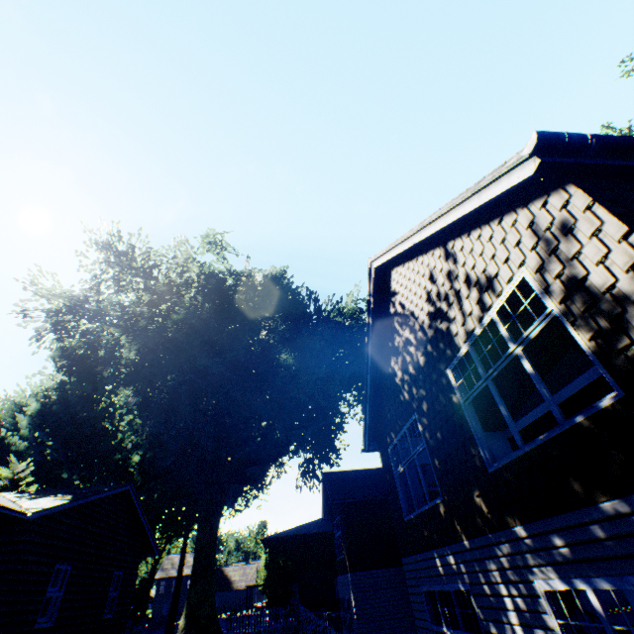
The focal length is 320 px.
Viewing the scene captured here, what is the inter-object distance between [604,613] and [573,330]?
3215 millimetres

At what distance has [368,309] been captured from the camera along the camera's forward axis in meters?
10.9

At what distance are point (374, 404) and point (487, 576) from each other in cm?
622

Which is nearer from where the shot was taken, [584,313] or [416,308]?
[584,313]

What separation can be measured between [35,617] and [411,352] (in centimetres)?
1420

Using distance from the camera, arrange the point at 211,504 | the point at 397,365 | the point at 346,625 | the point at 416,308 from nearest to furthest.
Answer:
the point at 416,308, the point at 397,365, the point at 346,625, the point at 211,504

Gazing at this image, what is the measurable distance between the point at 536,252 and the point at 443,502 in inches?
225

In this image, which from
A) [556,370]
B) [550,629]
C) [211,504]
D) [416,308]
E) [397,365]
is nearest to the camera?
[550,629]

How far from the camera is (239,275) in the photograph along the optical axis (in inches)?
1032

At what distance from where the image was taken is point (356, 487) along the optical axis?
20.3m

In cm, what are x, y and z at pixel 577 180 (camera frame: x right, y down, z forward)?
(325, -170, 396)

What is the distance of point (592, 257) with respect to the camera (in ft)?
11.9

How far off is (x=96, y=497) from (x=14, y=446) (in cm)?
4601

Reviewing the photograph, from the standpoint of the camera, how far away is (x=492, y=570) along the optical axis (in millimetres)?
5469

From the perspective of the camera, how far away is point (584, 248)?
3.73 meters

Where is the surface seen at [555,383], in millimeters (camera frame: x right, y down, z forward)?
(12929, 3629, 17203)

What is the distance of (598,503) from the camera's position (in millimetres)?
3625

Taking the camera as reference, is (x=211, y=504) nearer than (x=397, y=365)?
No

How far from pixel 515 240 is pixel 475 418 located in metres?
3.33

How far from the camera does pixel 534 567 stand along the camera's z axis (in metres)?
4.57

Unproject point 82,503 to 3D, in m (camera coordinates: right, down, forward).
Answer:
(-9.15, 7.29, 12.38)

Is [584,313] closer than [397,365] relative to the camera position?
Yes

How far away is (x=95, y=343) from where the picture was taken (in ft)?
69.2
